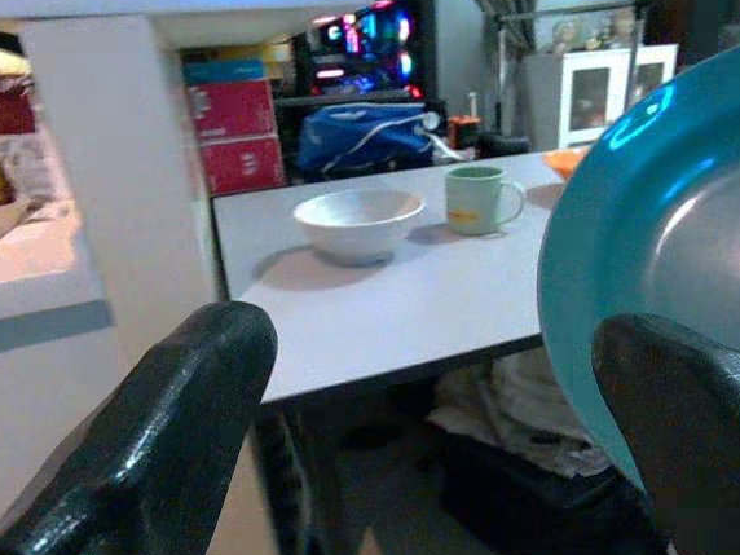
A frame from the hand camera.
Of point x=390, y=183 and point x=174, y=286, the one in front from the camera's view is point x=174, y=286.
The estimated depth of point x=685, y=437 from the camera is 0.074 meters.
In the depth comparison of point x=0, y=146 and point x=545, y=483, the closer one is point x=0, y=146.
